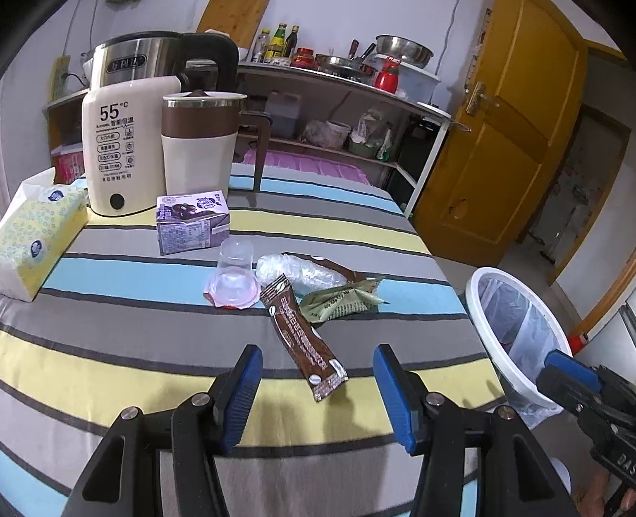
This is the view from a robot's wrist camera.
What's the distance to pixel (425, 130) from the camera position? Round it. approx. 118 centimetres
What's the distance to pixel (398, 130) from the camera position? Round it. approx. 119 centimetres
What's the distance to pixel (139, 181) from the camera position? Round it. approx. 23 centimetres
